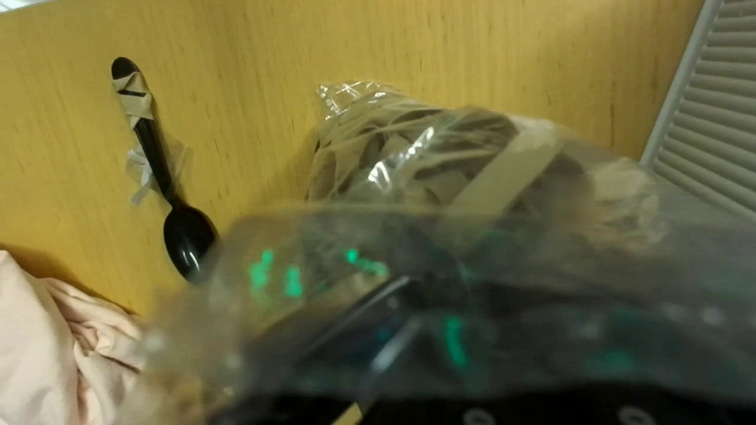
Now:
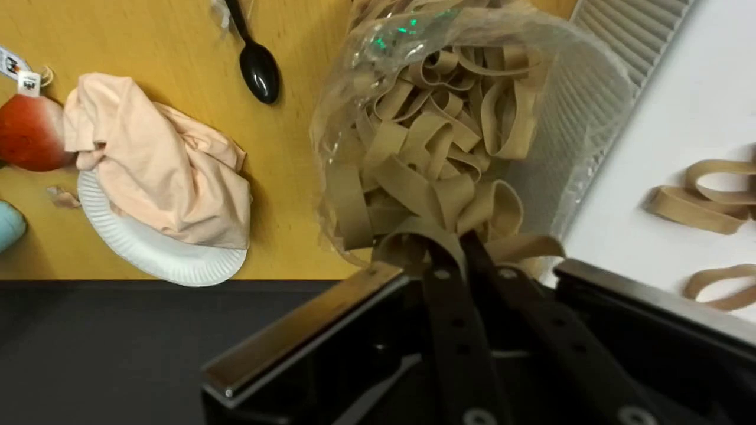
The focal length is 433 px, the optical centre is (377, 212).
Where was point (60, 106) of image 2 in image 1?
out of view
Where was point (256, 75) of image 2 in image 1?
[186, 252]
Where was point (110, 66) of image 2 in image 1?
[0, 230]
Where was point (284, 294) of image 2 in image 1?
out of view
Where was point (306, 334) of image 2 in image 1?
on the gripper
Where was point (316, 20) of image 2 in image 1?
[269, 178]
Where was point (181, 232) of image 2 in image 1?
out of view
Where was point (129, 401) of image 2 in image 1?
out of view
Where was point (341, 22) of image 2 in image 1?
[304, 180]
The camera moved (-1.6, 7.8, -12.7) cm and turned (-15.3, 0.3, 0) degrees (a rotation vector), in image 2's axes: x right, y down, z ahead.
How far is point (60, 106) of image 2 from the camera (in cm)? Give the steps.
Same point in image 1: out of view, so can't triangulate
Depth by eye ≈ 48.1 cm
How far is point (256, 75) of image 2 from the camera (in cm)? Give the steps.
Same point in image 1: (186, 252)
Lens distortion: small
With the camera's turn undone = (186, 252) rotated by (15.3, -0.3, 0) degrees = (181, 135)
Shift in x = 181 − 256 = -75 px
Pixels from centre = 181 − 377 = -196 px
Depth = (focal length × move right − pixels from centre × move ahead) / shift = (433 × (-1.6) − (-196) × (-12.7)) / (-75) = (-692.8 − 2489.2) / (-75) = -3182 / (-75) = 42.4 cm
